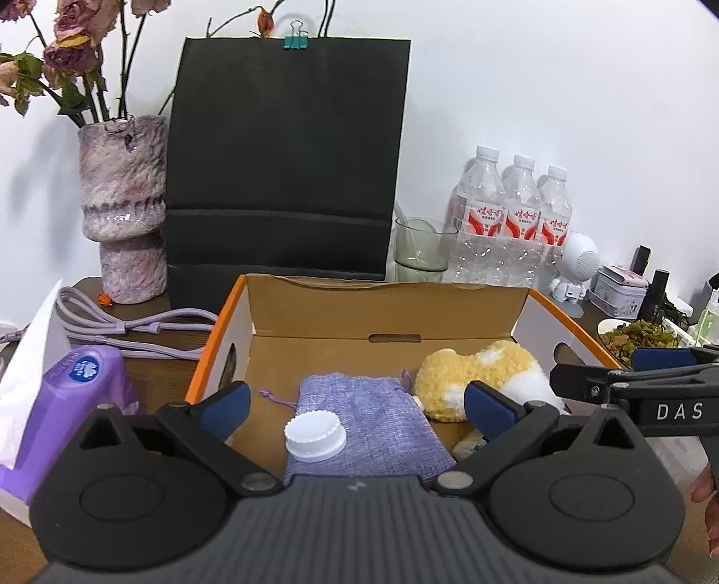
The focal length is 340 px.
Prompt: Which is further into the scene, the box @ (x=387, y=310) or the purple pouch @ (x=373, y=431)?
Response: box

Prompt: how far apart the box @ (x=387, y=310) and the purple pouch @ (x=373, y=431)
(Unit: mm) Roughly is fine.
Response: 164

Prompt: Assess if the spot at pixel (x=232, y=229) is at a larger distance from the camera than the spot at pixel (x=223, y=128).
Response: yes

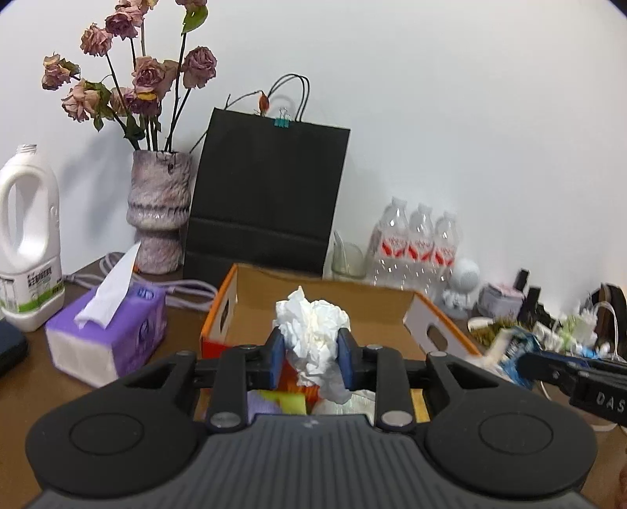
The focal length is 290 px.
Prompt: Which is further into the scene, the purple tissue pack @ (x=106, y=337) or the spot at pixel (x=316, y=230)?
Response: spot at pixel (x=316, y=230)

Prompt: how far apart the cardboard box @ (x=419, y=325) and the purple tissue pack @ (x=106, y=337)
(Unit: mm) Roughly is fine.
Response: 460

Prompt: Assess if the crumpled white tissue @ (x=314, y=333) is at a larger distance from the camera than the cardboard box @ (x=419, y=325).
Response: no

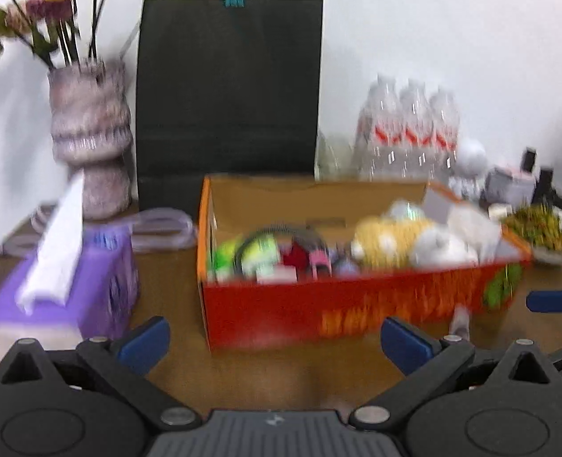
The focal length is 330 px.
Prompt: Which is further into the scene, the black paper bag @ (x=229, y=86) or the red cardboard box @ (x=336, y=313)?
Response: black paper bag

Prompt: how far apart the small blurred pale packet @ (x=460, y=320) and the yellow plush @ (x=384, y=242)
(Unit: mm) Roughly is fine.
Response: 114

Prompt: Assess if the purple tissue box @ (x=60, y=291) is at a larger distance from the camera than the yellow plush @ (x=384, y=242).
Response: no

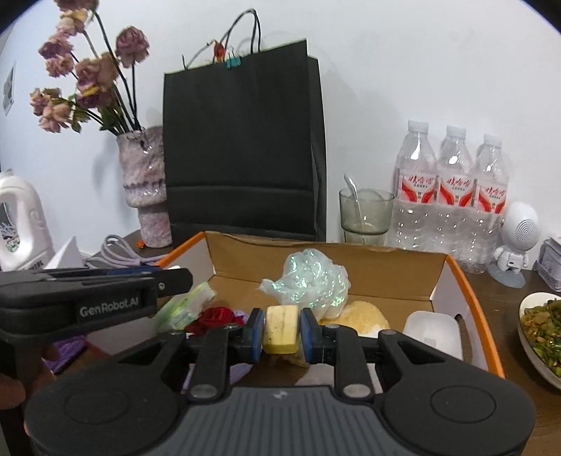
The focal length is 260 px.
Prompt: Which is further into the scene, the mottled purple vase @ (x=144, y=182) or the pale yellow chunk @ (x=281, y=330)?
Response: mottled purple vase

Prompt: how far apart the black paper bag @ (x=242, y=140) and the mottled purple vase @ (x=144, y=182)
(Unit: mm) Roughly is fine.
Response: 217

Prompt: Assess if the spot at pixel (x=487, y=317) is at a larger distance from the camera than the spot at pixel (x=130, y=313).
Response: yes

